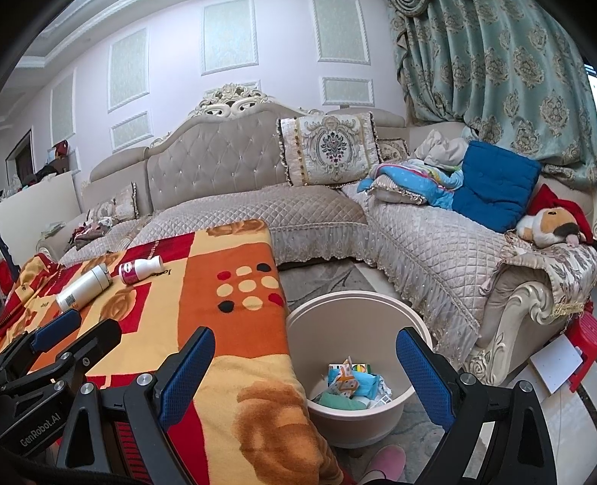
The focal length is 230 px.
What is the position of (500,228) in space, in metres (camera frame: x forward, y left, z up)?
(0.670, -0.796, 0.083)

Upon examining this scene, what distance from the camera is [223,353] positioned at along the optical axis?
26.1 cm

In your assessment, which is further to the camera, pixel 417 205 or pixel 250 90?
pixel 250 90

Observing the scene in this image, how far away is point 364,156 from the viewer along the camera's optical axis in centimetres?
153.7

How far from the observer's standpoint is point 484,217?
751 millimetres

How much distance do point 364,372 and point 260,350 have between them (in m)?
0.359

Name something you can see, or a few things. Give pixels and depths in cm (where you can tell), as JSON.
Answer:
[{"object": "plush toy", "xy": [550, 224]}, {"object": "bin", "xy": [357, 338], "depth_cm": 48.5}, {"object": "pink slipper", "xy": [384, 463]}]

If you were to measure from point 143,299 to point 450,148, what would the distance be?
4.689ft

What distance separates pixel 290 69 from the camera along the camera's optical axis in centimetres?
158.6

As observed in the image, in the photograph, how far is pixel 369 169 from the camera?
5.104ft

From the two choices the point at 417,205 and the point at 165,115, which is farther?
the point at 165,115

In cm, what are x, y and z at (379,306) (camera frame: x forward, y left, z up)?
(43.1, -16.1, -12.5)

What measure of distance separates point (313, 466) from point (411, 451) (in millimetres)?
543

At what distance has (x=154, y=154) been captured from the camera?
1581 millimetres

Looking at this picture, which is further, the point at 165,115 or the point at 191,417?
the point at 165,115

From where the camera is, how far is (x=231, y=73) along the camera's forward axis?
1.525 meters

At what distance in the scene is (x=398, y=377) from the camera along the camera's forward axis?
0.428 m

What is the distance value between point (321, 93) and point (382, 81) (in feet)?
2.056
